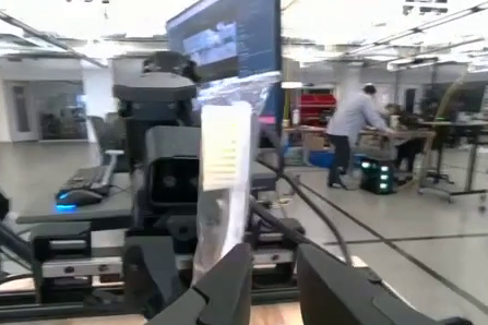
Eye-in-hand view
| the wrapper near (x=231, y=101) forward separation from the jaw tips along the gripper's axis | 4 cm |
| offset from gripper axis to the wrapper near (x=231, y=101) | left by 1 cm; up by 4 cm |
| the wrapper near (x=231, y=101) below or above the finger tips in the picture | above |
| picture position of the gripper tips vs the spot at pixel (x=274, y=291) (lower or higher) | higher |
